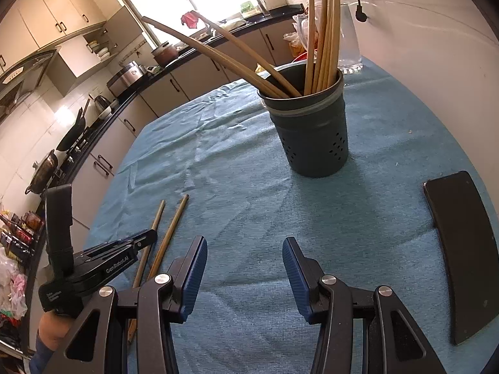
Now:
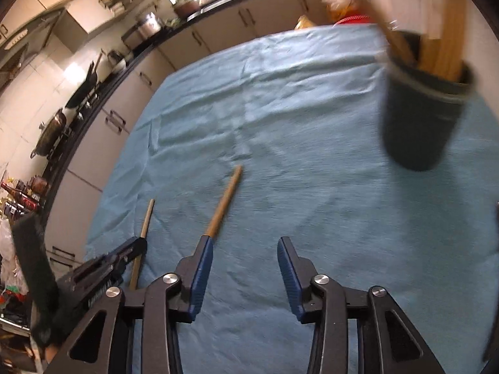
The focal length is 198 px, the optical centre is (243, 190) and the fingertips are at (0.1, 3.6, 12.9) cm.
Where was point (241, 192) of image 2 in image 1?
[186, 213]
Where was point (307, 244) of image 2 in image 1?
[226, 243]
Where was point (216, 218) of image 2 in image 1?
[168, 233]
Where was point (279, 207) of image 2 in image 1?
[210, 220]
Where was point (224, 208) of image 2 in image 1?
[174, 226]
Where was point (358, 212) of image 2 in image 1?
[264, 216]
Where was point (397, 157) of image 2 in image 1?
[297, 171]
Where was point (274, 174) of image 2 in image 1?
[209, 198]
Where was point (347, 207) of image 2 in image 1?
[256, 214]
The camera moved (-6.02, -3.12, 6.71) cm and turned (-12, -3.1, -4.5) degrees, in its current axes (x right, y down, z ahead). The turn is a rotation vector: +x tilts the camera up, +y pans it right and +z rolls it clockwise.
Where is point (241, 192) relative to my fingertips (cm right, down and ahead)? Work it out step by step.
Match in image 1: (186, 213)
Lens distortion: small
Corrected for the turn = (186, 213) rotated by (12, 3.1, 4.5) degrees = (197, 167)
Parallax in x = 197 - 241 = -44 px
Pixels from centre = 197 - 243 = -46 px
Depth = (focal length * move right - pixels from centre * move ahead) / parallax = (198 * (-6.02) - (-46) * 6.71) / (-44) = (-1191.96 - (-308.66)) / (-44) = -883.3 / (-44) = 20.1 cm
Right of the camera = (x - centre x) * depth / focal length = (241 - 243) * 20.1 / 198 = -0.2 cm
Down from the camera = (y - centre y) * depth / focal length = (192 - 190) * 20.1 / 198 = 0.2 cm
Offset = (right, down, depth) - fingertips = (-0.2, 0.2, 20.1) - (0.1, 3.6, 12.9) = (-0.3, -3.4, 7.2) cm
Would the fingertips close on that exact spot? no
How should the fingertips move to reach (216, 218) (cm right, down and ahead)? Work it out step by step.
Match in image 1: (168, 233)
Lens distortion: too large to triangulate
Depth ≈ 18.7 cm
Right of the camera = (x - centre x) * depth / focal length = (216 - 243) * 18.7 / 198 = -2.5 cm
Down from the camera = (y - centre y) * depth / focal length = (218 - 190) * 18.7 / 198 = 2.6 cm
Offset = (right, down, depth) - fingertips = (-2.5, 2.6, 18.7) - (0.1, 3.6, 12.9) = (-2.6, -1.0, 5.8) cm
Would the fingertips close on that exact spot? no
